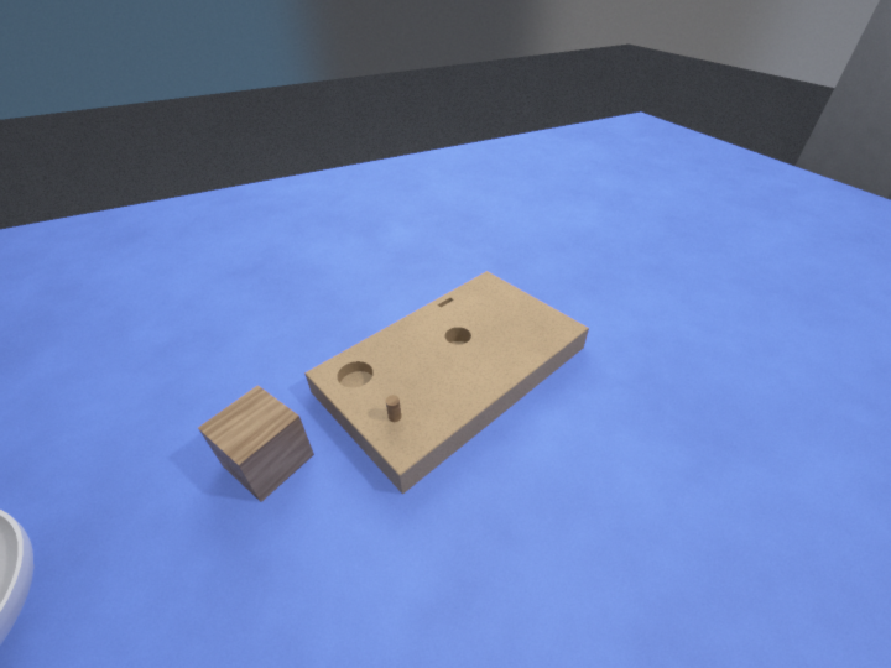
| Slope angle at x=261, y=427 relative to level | 0 degrees |
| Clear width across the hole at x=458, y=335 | 0.017 m |
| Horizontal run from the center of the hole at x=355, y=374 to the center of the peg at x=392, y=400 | 0.041 m |
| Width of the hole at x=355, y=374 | 0.022 m |
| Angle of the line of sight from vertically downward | 48 degrees |
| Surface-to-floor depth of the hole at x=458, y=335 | 0.013 m |
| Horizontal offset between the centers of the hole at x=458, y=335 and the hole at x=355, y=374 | 0.071 m |
